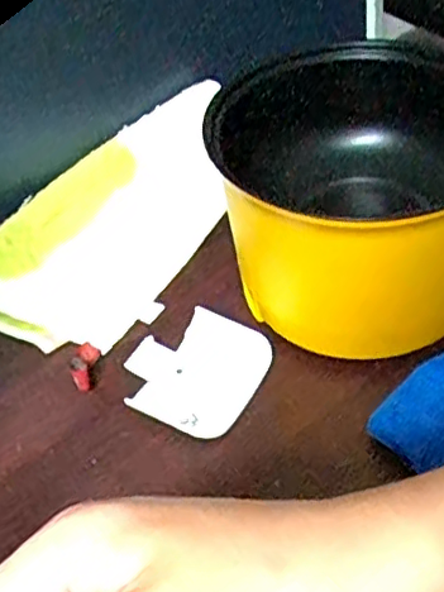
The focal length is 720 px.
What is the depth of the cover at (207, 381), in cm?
43.0
